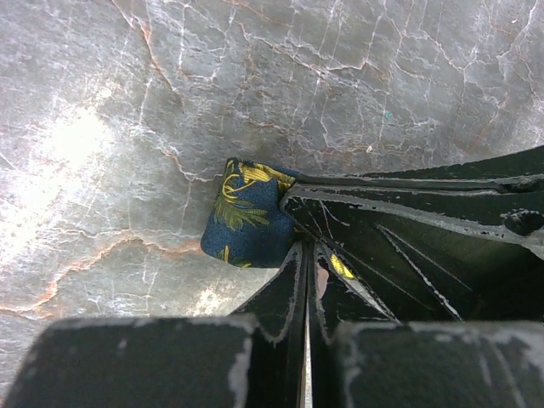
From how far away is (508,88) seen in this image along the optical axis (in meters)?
0.186

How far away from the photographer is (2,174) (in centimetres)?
13.5

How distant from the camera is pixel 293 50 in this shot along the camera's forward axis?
15.2 centimetres

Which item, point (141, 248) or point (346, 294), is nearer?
point (346, 294)

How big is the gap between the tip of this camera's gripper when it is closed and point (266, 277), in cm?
3.2

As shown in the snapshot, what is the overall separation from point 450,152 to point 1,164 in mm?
192

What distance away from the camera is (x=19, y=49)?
12.9cm

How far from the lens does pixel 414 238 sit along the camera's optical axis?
11.3 centimetres

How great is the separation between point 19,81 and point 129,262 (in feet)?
0.239

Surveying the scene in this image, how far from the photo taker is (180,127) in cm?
14.7

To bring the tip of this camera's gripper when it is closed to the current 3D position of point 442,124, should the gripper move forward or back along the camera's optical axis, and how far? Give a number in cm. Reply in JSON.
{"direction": "forward", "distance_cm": 3.1}

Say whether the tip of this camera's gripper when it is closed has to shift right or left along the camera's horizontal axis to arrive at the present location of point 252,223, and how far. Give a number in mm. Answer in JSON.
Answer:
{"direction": "left", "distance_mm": 22}

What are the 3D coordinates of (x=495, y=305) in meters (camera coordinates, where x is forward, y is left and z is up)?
(0.105, -0.068, -0.031)

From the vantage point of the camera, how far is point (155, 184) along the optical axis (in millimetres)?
149

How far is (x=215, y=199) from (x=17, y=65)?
79 millimetres

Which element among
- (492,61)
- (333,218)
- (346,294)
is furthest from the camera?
(492,61)

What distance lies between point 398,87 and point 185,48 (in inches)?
3.77

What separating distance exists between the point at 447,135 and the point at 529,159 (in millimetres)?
84

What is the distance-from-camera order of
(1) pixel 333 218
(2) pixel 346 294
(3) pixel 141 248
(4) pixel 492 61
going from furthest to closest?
(4) pixel 492 61 → (3) pixel 141 248 → (1) pixel 333 218 → (2) pixel 346 294

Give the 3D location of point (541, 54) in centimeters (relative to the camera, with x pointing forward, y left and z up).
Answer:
(18.8, -15.0, 8.3)

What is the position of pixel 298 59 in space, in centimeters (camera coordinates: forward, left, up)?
(15.3, -1.1, 6.1)

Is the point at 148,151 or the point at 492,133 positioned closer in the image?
the point at 148,151

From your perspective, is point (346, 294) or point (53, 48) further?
point (53, 48)

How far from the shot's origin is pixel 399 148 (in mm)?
176

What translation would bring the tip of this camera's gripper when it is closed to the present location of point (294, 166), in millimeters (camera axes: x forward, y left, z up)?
(14, 4, 36)

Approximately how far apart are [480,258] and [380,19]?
4.49 inches

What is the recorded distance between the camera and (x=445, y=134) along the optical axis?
0.595 ft
